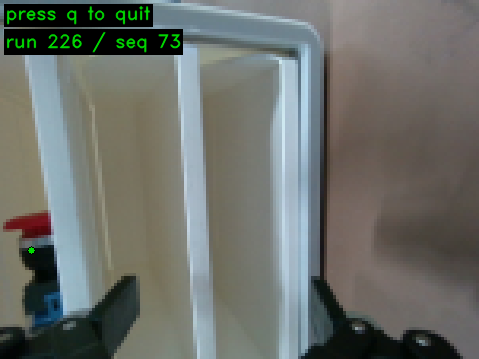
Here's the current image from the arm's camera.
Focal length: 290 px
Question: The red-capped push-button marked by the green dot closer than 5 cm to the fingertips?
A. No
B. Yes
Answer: A

